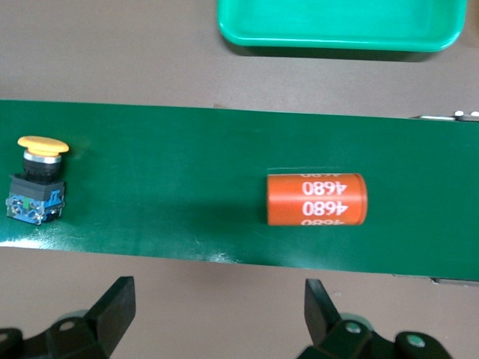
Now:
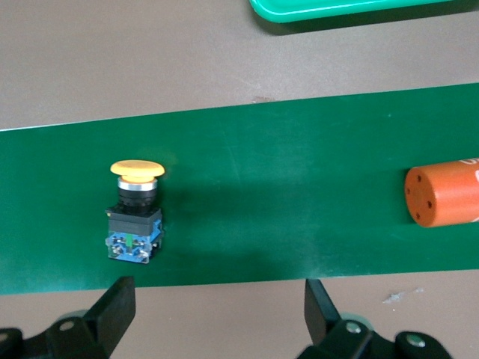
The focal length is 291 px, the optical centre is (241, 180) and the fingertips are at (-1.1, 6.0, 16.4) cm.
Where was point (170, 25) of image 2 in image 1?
[151, 32]
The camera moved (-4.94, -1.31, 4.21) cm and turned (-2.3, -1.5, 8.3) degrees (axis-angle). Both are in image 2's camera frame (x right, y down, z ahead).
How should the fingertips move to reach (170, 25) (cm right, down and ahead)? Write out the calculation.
Match in image 1: (151, 32)
Lens distortion: small
Corrected for the turn = (151, 32) rotated by (2.3, 1.5, -8.3) degrees = (136, 33)
Parallax in x = 136 - 170 = -34 px
Pixels from centre = 136 - 241 = -105 px
Depth = (focal length · move right - pixels from centre · move ahead) / parallax = (291 · (-4.94) - (-105) · 4.21) / (-34) = (-1437.54 - (-442.05)) / (-34) = -995.49 / (-34) = 29.3 cm
Right of the camera ≈ -7.3 cm
Down from the camera ≈ -15.8 cm
Offset = (right, down, depth) - fingertips = (-7.3, -15.8, 29.3) - (-1.1, 6.0, 16.4) = (-6.2, -21.8, 12.9) cm
Is that point where the fingertips would close? no
